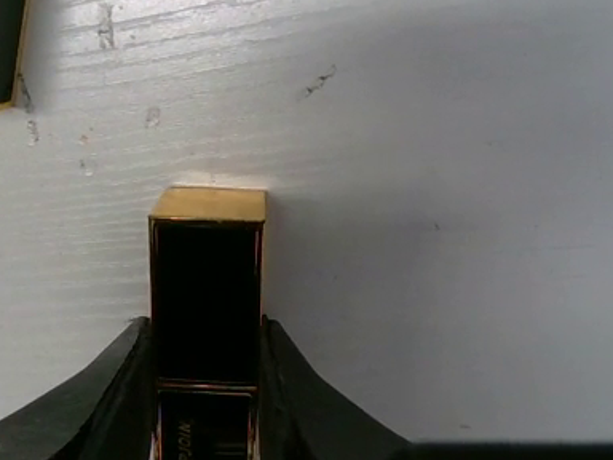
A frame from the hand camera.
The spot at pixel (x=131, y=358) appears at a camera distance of 11 cm.
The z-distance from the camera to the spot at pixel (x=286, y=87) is 13 cm.
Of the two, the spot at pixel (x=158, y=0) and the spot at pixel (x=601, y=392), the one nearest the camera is the spot at pixel (x=158, y=0).
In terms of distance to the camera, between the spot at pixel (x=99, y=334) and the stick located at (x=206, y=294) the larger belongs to the spot at pixel (x=99, y=334).
